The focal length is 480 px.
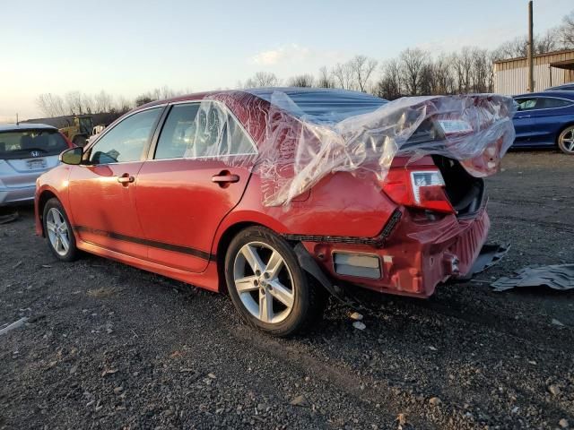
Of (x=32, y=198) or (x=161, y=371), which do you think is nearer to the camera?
(x=161, y=371)

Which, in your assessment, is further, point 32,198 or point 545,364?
point 32,198

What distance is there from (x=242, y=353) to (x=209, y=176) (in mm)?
1189

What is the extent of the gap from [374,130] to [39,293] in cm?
335

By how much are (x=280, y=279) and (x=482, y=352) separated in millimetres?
1269

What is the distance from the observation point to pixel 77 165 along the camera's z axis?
4.72 meters

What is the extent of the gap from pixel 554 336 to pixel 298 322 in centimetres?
155

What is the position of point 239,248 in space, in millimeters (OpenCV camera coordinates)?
(-310, 221, 3145)

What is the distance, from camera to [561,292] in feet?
11.5

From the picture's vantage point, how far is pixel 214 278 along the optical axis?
3385mm

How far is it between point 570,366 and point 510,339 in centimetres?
38

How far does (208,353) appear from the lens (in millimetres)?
2984

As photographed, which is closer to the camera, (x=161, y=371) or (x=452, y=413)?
(x=452, y=413)

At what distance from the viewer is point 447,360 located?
2721 millimetres

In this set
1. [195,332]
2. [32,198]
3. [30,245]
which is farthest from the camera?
[32,198]

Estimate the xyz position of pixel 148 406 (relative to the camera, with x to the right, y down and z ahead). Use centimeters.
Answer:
(-71, 99, 246)

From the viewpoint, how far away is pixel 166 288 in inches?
164

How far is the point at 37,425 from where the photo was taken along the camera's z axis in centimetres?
237

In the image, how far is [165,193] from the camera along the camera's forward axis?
3.58 metres

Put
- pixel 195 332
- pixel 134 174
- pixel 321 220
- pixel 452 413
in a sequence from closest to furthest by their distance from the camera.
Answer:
pixel 452 413 < pixel 321 220 < pixel 195 332 < pixel 134 174

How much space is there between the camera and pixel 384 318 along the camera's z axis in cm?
330

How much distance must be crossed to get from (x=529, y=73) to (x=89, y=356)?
31762 mm

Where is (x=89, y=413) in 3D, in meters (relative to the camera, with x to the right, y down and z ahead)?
(-1.01, 1.01, 2.43)
